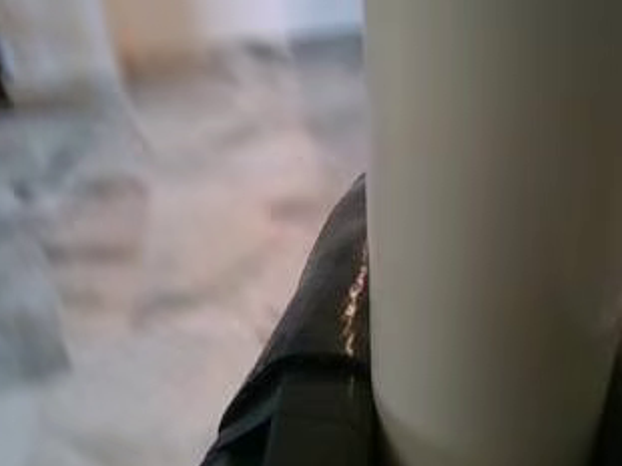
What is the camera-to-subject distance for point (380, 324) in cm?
6.5

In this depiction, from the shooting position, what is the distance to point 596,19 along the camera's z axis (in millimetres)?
61

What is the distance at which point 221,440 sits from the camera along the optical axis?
7.3 centimetres

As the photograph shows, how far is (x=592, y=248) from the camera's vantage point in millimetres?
58

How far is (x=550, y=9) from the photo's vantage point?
0.061 m

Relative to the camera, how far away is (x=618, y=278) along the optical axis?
0.061 m

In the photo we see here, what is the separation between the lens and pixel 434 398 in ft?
0.205

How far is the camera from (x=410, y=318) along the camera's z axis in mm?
62
